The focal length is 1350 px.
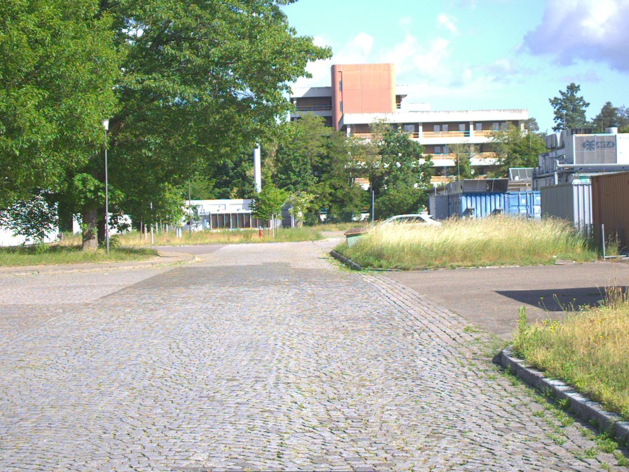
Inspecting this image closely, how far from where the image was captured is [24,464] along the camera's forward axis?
8.46 m

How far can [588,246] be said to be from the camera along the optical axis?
39.8 m

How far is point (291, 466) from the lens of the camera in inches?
327

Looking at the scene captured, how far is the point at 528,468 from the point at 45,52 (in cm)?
3397

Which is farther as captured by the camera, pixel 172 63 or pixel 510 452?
pixel 172 63

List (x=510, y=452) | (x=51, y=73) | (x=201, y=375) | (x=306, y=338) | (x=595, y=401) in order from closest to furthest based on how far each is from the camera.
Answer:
(x=510, y=452) < (x=595, y=401) < (x=201, y=375) < (x=306, y=338) < (x=51, y=73)

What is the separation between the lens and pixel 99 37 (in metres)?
43.1

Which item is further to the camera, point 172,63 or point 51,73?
point 172,63

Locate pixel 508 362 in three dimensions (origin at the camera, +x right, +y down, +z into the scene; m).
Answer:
(2.13, 1.38, 14.86)

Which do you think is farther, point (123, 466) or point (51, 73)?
point (51, 73)

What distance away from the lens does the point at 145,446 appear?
9.00 metres

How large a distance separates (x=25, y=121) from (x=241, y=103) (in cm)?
1424

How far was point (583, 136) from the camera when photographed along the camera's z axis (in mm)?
71482

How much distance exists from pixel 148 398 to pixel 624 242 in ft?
107

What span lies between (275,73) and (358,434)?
145ft

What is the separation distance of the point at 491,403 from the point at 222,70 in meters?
41.6

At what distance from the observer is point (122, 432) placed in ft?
31.9

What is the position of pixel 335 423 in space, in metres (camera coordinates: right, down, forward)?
(0.16, 1.40, 10.16)

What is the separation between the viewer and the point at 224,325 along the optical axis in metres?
19.2

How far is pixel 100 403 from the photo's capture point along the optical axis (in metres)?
11.2

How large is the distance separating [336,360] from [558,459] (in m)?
6.16

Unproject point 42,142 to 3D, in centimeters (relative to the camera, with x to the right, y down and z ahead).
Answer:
(-816, -278, 4031)

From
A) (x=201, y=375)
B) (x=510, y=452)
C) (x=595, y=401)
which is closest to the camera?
(x=510, y=452)
